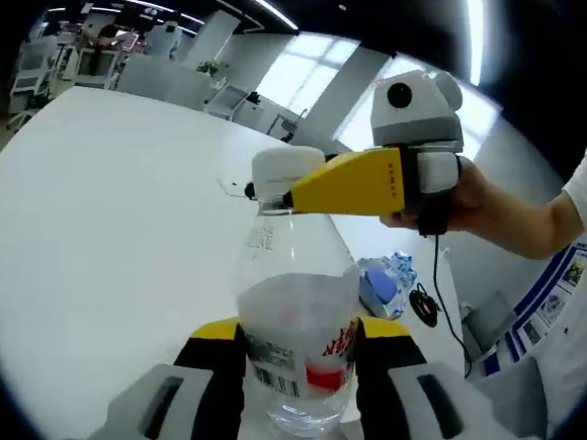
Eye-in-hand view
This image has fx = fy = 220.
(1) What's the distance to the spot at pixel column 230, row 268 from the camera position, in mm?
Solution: 221 millimeters
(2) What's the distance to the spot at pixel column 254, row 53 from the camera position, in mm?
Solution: 3972 millimeters
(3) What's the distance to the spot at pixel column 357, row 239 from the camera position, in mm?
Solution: 518 millimeters
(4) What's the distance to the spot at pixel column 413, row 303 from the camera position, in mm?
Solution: 382 millimeters
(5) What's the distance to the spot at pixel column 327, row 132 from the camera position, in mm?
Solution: 2906 millimeters
